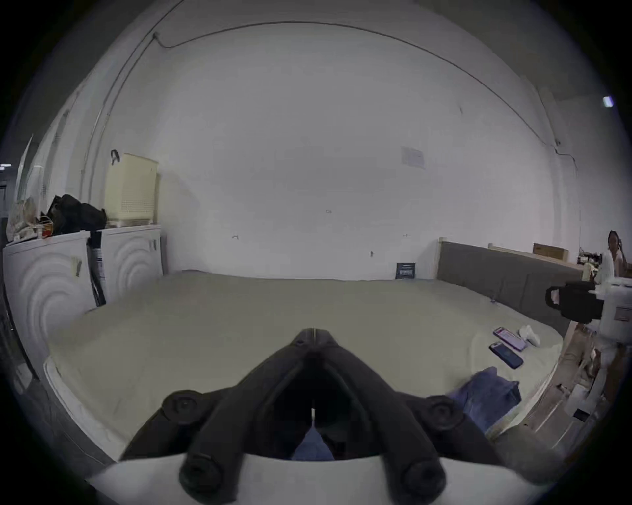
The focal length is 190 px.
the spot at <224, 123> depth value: 107.5 cm.
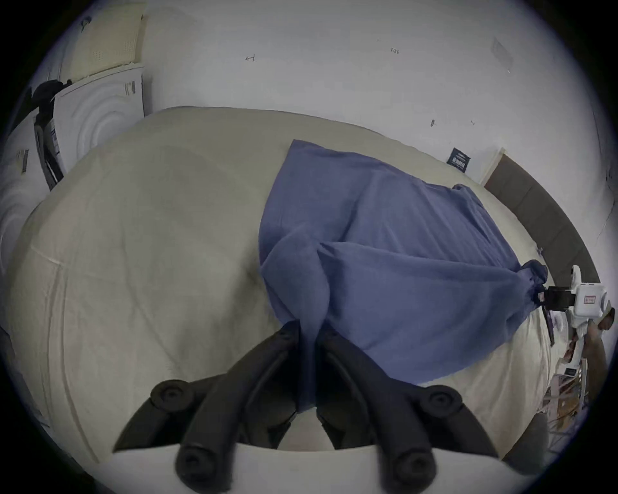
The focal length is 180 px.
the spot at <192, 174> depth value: 21.3 cm.
